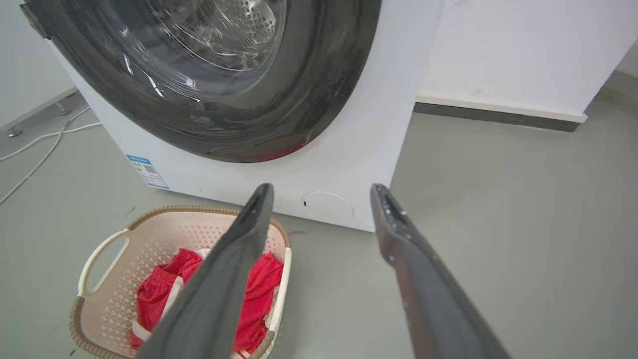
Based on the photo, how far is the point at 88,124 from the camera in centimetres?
99.6

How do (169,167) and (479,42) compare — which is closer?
(169,167)

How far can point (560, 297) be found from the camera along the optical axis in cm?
47.5

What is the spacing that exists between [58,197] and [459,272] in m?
1.127

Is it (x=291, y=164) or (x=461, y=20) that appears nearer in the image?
(x=291, y=164)

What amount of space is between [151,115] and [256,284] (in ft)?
1.173

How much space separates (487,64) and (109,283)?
43.63 inches

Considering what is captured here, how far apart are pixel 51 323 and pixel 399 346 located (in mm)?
681

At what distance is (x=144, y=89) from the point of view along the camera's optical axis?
15.78 inches

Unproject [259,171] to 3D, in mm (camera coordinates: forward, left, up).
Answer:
(508, 120, 13)

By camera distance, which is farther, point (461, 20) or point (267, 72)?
point (461, 20)

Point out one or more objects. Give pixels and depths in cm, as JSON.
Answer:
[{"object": "dark skirting", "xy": [498, 117], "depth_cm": 86.3}, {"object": "basket", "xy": [165, 235], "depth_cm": 49.7}]

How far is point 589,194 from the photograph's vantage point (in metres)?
0.649

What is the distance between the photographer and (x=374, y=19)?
8.91 inches

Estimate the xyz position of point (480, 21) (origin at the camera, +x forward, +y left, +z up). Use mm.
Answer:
(696, -481, 462)

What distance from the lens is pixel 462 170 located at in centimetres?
73.9

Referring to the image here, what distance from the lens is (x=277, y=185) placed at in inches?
20.76

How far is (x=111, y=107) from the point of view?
0.482 metres
